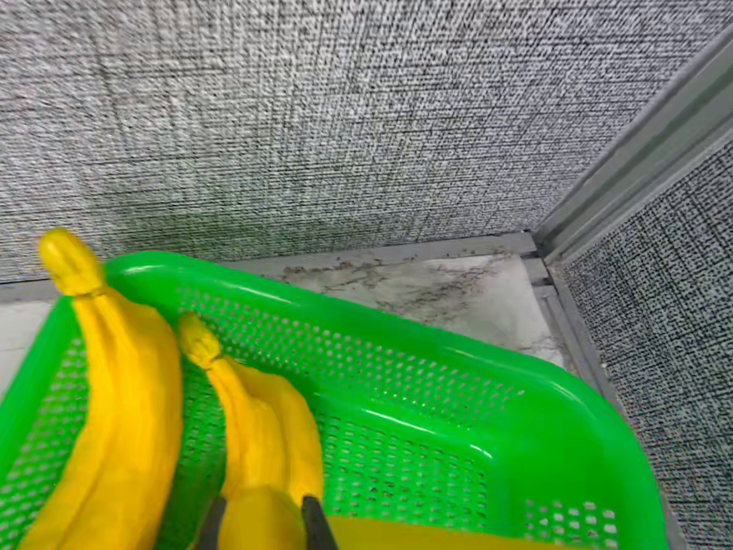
Is the basket located at [428, 339] set back farther from the camera than point [305, 546]? Yes or no?
yes

Is point [551, 2] set back farther from the camera than point [504, 457]? Yes or no?
no

Is point [565, 466] set back farther from the camera than point [252, 65]? Yes or no?
yes

Is point [607, 480] set back farther from the camera than point [632, 394]? Yes or no?
no

Tell me the distance between point [305, 546] and point [632, 394].
Around 463 mm, point to point.

